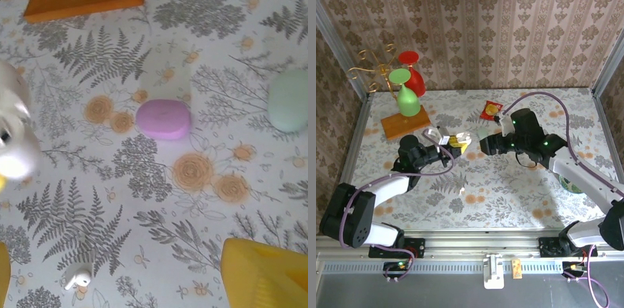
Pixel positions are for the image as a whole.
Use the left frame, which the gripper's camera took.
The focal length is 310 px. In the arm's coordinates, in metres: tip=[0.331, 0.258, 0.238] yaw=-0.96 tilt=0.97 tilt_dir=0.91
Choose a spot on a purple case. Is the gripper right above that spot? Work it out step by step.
Purple case: at (164, 118)
Going straight down, the gripper lands at: (210, 279)
Gap right in the image ≈ -0.020 m
Gap up in the image ≈ 0.156 m
Image right, in the arm's axes = (cos(yaw), sin(yaw)) = (cos(-0.96), sin(-0.96)) = (0.574, -0.819)
Image up, in the arm's axes = (-sin(yaw), cos(yaw)) = (0.819, 0.574)
Move = gap right × image right + gap up × image up = -0.020 × (0.574, -0.819) + 0.156 × (0.819, 0.574) = (0.116, 0.106) m
Goal = tip + move = (0.331, 0.258) + (0.116, 0.106) = (0.447, 0.364) m
Distance to move = √(0.116² + 0.106²) = 0.157 m
Lined up (within 0.02 m)? 0.157 ≥ 0.02, so no
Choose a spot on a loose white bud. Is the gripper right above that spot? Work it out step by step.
Loose white bud: at (80, 277)
Going straight down, the gripper lands at: (210, 279)
Gap right in the image ≈ -0.130 m
Gap up in the image ≈ 0.006 m
Image right, in the arm's axes = (cos(yaw), sin(yaw)) = (cos(-0.96), sin(-0.96)) = (0.574, -0.819)
Image up, in the arm's axes = (-sin(yaw), cos(yaw)) = (0.819, 0.574)
Move = gap right × image right + gap up × image up = -0.130 × (0.574, -0.819) + 0.006 × (0.819, 0.574) = (-0.070, 0.110) m
Goal = tip + move = (0.331, 0.258) + (-0.070, 0.110) = (0.261, 0.368) m
Distance to move = √((-0.070)² + 0.110²) = 0.130 m
Lined up (within 0.02 m)? 0.130 ≥ 0.02, so no
